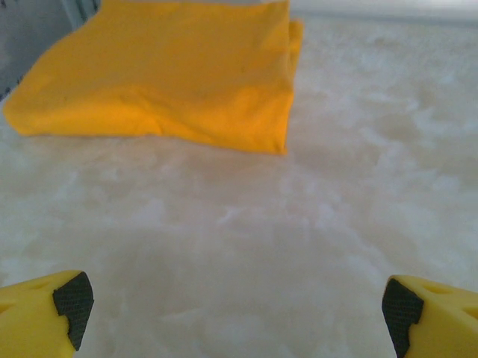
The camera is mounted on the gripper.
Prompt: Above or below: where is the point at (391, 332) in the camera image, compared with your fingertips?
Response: Below.

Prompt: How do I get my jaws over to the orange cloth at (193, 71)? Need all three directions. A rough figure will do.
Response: Left by 36 mm, up by 48 mm, forward by 187 mm.

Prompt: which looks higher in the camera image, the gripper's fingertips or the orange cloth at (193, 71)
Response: The orange cloth at (193, 71).

